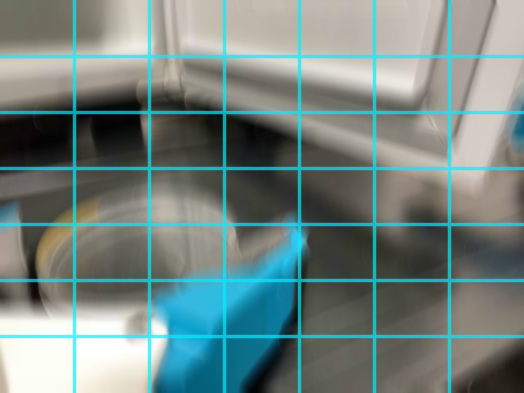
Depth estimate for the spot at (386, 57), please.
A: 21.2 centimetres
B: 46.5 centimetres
A
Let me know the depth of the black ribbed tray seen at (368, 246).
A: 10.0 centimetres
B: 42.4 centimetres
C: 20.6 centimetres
C
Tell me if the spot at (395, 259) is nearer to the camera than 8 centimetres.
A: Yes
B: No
B
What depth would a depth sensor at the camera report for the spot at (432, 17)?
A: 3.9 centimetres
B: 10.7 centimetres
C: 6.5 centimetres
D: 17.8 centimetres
D
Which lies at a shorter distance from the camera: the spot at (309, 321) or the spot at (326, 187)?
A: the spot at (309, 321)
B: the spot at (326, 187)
A
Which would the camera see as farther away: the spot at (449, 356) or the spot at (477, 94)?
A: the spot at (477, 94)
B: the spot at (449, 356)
A
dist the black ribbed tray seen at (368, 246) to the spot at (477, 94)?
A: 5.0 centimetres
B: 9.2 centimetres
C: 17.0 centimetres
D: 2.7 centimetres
B
